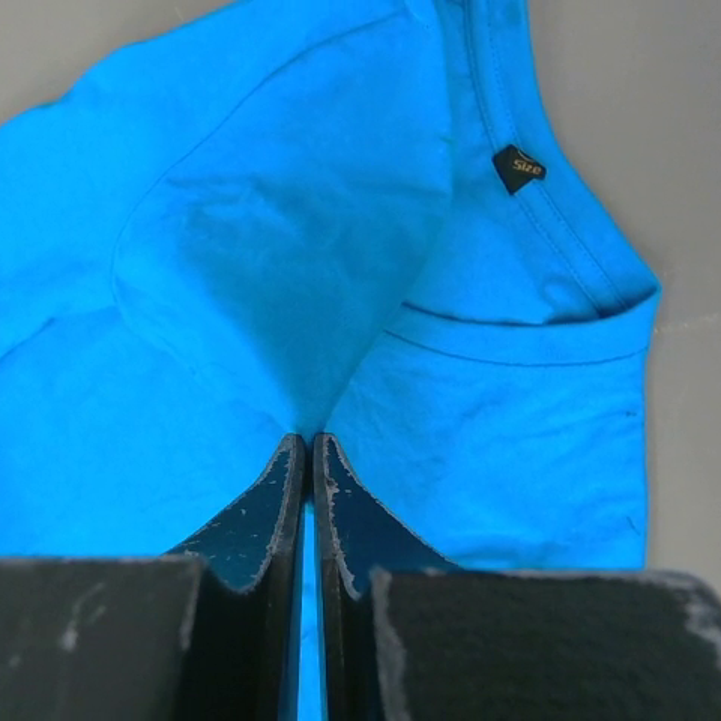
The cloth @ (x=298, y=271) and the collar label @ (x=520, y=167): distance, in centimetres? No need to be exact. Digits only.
10
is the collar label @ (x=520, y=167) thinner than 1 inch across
Yep
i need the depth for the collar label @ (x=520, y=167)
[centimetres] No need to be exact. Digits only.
23
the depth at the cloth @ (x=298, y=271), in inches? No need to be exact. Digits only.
8
